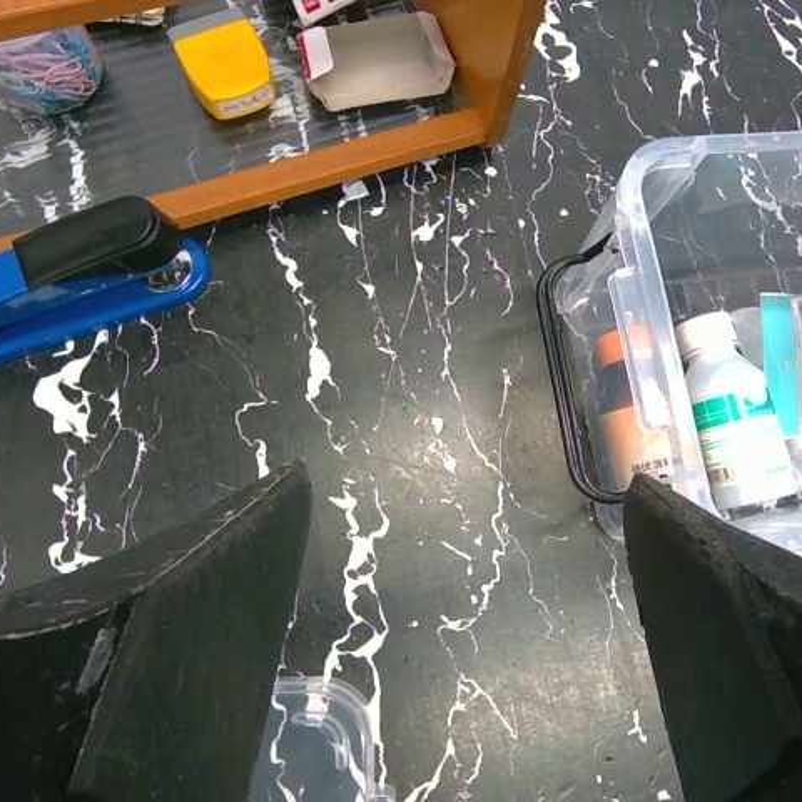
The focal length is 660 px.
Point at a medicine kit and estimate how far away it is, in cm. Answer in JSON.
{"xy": [762, 229], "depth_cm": 35.4}
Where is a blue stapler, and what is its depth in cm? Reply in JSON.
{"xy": [112, 263], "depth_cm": 29.1}
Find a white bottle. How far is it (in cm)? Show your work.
Pixel: (741, 435)
Endpoints: (704, 314), (759, 504)
Span in the image = √((759 - 704)² + (504 - 314)²) = 198 px
Real span ≈ 10.0 cm
Depth = focal length × real span / span in the image = 660 × 10.0 / 198 = 33.3 cm
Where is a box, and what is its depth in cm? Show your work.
Pixel: (385, 59)
Endpoints: (306, 72), (448, 50)
Span in the image = √((448 - 306)² + (72 - 50)²) = 144 px
Real span ≈ 7.9 cm
Depth = focal length × real span / span in the image = 660 × 7.9 / 144 = 36.2 cm
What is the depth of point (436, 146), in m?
0.355
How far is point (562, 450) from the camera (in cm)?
35.3
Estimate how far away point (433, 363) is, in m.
0.353
